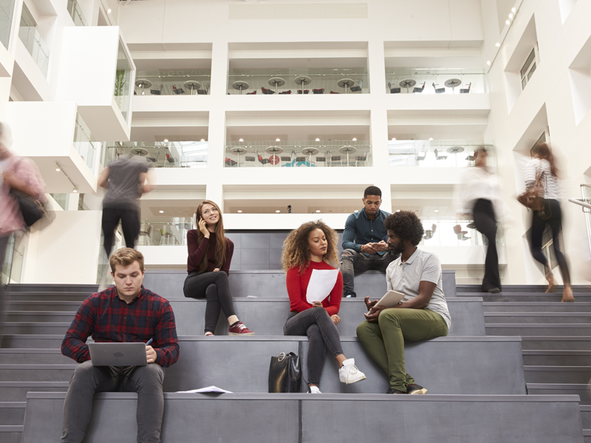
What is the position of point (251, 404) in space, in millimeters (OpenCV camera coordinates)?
(-219, 910, 2720)

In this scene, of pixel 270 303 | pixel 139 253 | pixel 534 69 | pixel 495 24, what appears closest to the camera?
pixel 139 253

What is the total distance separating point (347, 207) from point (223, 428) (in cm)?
1389

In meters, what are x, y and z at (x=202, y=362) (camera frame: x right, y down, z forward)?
(-0.56, 0.85, 3.29)

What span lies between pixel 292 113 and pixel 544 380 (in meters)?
13.5

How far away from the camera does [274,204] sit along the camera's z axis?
16.4 meters

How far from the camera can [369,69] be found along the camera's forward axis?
1610cm

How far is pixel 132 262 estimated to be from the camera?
286 centimetres

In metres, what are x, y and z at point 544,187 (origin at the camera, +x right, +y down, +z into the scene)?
(2.28, -0.31, 5.04)

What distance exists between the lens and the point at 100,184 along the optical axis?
185 inches

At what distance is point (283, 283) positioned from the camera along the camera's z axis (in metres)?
4.85

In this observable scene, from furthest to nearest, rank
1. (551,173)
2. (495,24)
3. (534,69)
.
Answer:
(495,24), (534,69), (551,173)

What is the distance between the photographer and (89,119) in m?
11.1

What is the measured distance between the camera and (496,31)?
14.8m

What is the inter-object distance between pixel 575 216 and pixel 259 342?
6.89 metres

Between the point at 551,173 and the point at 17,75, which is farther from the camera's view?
the point at 17,75

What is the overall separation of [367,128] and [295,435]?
47.3ft

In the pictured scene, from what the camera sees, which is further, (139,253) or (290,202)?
(290,202)

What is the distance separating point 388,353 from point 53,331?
2613mm

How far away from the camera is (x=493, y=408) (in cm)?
268

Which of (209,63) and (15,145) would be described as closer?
(15,145)

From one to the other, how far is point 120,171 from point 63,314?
1258 millimetres

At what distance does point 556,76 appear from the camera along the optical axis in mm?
10265
